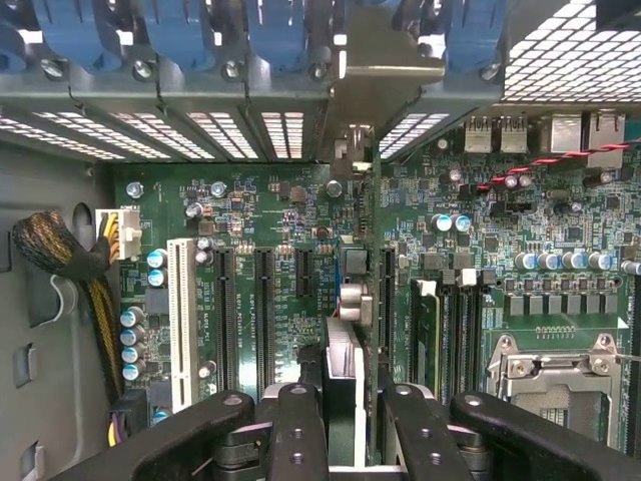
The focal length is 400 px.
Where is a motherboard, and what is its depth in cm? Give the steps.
Position in the image: (504, 291)
Edge pixels: (120, 270), (632, 301)
Size in the image = sqrt((632 - 120)^2 + (301 - 270)^2) = 513 px
Actual size: about 27.2 cm
Distance = focal length * actual size / size in the image = 400 * 27.2 / 513 = 21.2 cm
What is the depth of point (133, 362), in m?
0.196
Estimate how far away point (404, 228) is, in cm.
20.4
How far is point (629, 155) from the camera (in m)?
0.207
